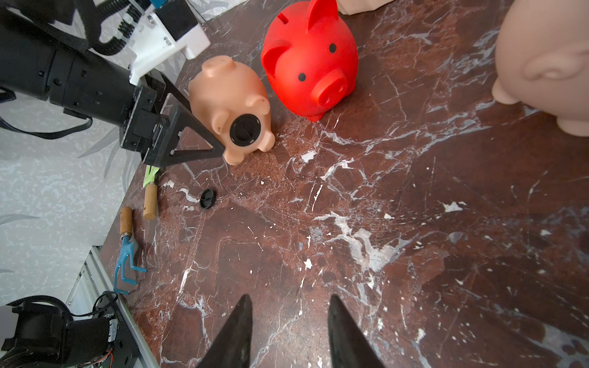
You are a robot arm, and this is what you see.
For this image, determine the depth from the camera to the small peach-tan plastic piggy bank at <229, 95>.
25.4 cm

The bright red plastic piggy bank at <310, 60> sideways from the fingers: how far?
2.0 cm to the right

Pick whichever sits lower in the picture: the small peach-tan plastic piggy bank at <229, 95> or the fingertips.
the fingertips

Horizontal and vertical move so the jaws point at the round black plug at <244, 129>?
6.1 cm to the left, 2.6 cm up

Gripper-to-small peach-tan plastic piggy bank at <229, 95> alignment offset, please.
7.4 cm to the left, 6.6 cm up

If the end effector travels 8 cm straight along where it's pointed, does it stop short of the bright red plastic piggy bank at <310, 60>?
yes

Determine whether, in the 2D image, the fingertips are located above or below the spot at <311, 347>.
above

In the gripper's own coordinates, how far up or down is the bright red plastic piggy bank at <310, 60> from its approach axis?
9.9 cm up

